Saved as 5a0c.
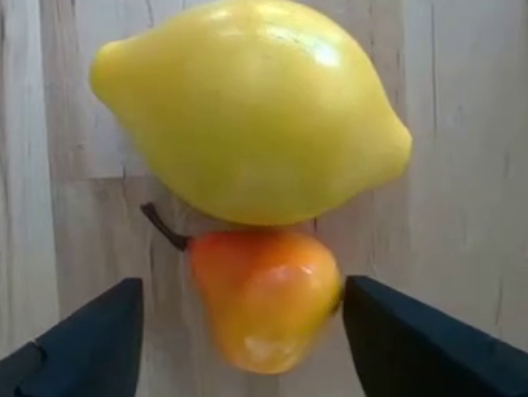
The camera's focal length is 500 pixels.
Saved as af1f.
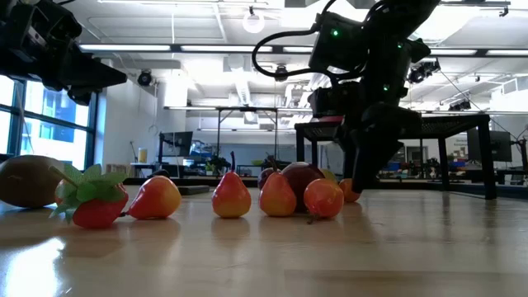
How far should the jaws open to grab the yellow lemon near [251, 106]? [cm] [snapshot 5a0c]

4.7 cm

